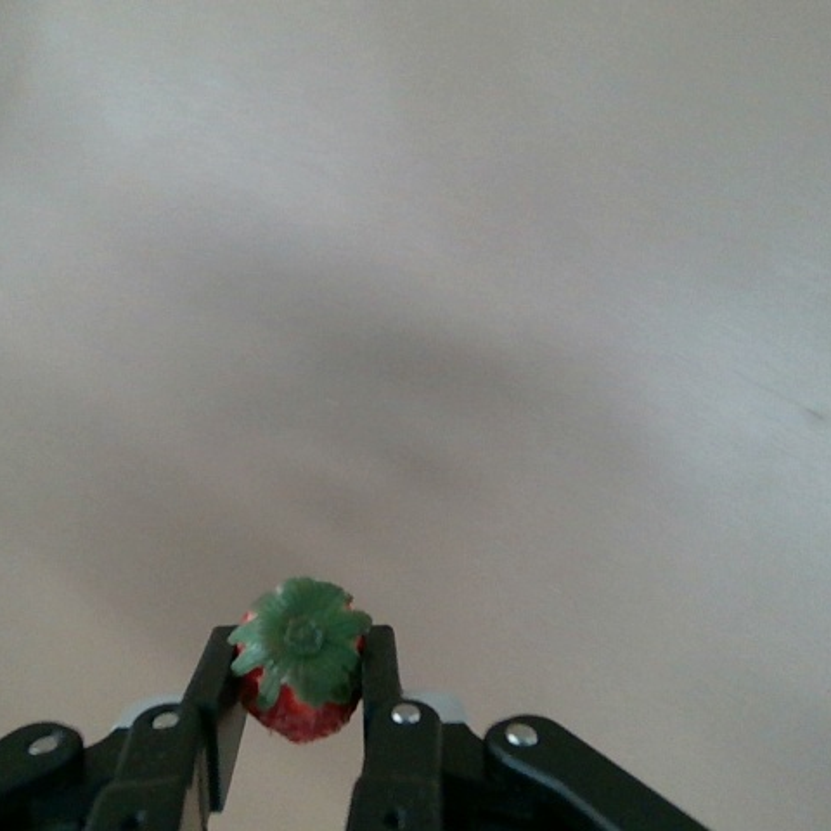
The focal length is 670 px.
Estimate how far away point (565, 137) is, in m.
0.348
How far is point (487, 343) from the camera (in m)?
0.370
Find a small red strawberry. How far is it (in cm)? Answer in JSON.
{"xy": [298, 641], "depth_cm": 13.7}
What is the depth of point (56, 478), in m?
0.487
